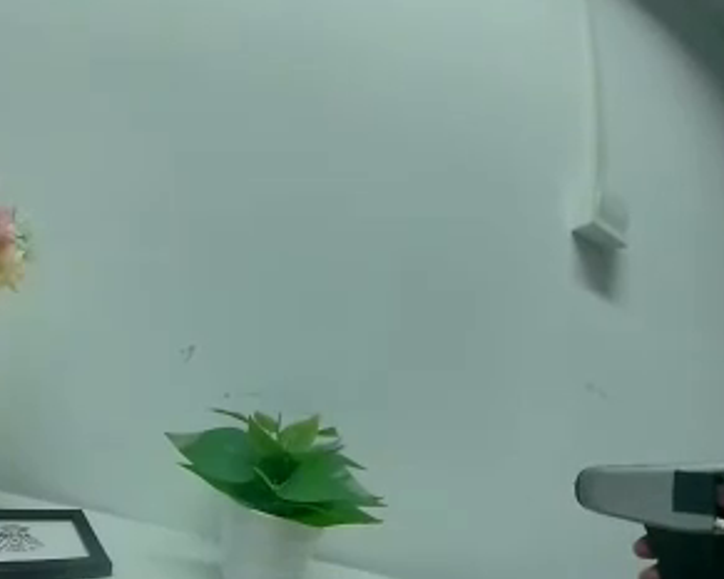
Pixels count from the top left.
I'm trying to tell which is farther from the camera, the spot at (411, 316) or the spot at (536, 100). the spot at (536, 100)
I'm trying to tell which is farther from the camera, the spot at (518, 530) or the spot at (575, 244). the spot at (575, 244)
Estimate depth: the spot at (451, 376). 493 mm
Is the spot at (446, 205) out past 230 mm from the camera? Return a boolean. true
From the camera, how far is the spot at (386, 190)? 530 mm
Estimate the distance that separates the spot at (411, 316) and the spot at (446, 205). 173 mm
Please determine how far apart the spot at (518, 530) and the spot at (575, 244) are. 467 mm
